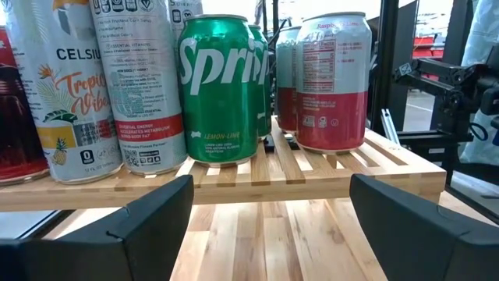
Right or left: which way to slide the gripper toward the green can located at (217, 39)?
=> left
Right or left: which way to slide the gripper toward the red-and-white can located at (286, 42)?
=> right
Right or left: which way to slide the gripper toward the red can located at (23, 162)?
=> left
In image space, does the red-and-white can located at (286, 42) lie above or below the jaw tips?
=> above
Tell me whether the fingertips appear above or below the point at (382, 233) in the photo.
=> above
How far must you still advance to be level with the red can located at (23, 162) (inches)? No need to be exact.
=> 4
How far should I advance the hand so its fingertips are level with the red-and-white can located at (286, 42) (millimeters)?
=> 212
